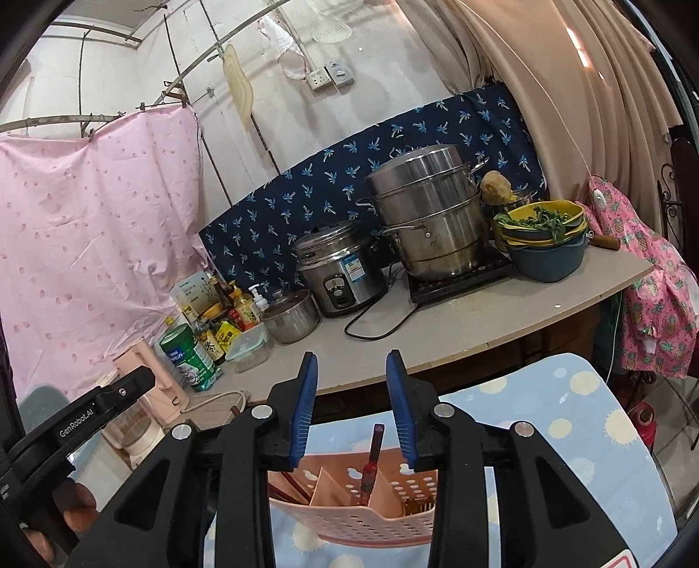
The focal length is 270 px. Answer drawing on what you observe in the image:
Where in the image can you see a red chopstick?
[374,455]

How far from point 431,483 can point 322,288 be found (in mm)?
642

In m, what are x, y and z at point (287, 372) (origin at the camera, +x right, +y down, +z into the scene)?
(-0.168, 0.206, 0.674)

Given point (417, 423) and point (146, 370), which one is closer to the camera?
point (417, 423)

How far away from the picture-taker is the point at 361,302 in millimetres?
813

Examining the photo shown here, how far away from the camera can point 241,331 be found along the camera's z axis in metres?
1.000

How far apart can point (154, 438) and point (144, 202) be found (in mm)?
857

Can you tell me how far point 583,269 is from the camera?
0.472m

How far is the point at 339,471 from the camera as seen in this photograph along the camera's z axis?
9.92 inches

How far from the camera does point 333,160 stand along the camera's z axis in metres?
0.904

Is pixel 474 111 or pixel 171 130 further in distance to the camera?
pixel 171 130

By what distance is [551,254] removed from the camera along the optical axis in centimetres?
45.4

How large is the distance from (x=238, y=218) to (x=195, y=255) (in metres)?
0.275

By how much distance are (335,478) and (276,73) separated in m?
1.368

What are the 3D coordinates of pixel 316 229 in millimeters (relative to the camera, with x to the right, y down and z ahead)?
(-121, -227, 931)

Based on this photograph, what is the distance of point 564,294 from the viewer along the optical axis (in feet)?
1.455

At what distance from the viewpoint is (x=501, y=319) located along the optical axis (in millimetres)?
489
